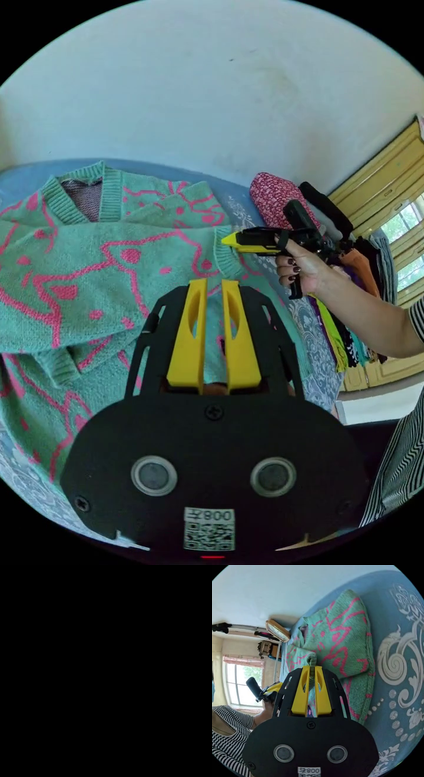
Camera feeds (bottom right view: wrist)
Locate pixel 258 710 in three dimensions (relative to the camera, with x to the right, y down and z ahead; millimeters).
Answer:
(-4007, 2822, 3600)

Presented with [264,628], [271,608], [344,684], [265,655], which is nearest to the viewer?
[344,684]

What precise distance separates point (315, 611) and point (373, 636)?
483mm

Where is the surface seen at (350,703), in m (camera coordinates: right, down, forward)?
(0.095, 0.095, 0.195)

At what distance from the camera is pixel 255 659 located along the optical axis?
2984 mm

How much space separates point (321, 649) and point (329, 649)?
0.058 meters

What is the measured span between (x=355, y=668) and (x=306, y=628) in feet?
1.719

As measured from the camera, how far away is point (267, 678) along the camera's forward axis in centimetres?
372.5

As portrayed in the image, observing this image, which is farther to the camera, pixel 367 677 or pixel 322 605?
pixel 322 605

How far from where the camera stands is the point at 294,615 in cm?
69.8

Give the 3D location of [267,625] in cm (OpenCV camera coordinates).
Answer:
(-81.4, -73.9, 87.8)

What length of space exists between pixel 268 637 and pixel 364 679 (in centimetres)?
185.2

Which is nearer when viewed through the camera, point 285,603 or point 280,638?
point 285,603

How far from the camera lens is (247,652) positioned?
2.651m

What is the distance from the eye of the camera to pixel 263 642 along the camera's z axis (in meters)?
2.391

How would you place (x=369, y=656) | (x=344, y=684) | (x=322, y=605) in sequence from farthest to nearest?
1. (x=322, y=605)
2. (x=344, y=684)
3. (x=369, y=656)

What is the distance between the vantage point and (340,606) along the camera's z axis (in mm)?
209

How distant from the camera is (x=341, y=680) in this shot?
0.783ft

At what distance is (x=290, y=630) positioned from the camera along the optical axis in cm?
107.7

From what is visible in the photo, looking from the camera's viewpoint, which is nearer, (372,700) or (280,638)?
(372,700)

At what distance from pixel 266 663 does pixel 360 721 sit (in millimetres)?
4532

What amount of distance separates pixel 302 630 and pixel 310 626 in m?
0.137

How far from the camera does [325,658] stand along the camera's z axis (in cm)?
29.8
